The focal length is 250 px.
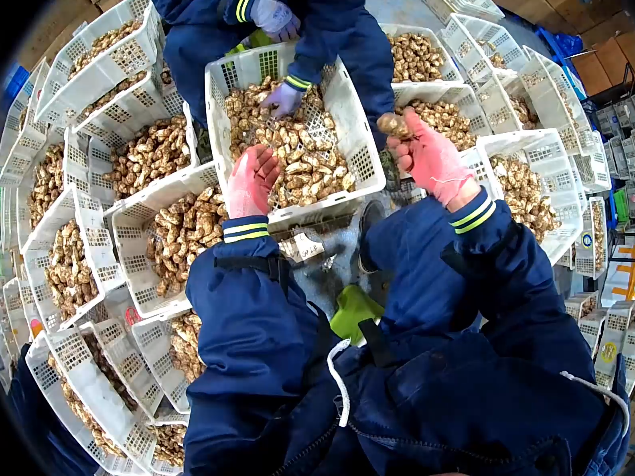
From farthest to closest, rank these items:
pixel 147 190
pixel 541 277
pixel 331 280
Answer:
pixel 331 280, pixel 147 190, pixel 541 277

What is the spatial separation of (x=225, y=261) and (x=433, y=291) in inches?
13.74

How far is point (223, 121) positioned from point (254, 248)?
441 millimetres

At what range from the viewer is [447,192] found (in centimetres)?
28.2

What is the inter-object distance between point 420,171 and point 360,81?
415 mm

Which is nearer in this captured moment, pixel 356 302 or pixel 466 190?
pixel 466 190

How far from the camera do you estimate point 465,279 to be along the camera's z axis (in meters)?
0.332

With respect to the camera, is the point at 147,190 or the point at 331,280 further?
the point at 331,280

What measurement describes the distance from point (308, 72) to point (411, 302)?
57.1cm

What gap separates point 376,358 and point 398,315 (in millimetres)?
146

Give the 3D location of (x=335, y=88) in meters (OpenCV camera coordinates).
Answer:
(0.040, -0.405, 0.582)

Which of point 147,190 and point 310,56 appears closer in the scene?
point 310,56

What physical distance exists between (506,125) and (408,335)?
2.840 feet

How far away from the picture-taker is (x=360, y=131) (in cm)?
55.4

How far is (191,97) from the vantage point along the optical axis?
22.88 inches

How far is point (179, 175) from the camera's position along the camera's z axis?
626 mm

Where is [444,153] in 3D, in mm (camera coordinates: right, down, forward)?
(159, -110, 271)

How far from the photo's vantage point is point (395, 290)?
1.603ft

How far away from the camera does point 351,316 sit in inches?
26.93

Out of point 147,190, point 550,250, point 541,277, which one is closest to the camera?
point 541,277

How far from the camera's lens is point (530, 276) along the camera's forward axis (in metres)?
0.233

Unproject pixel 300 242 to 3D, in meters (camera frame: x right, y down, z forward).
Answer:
(-0.055, 0.015, 0.823)

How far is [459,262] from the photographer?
0.333m
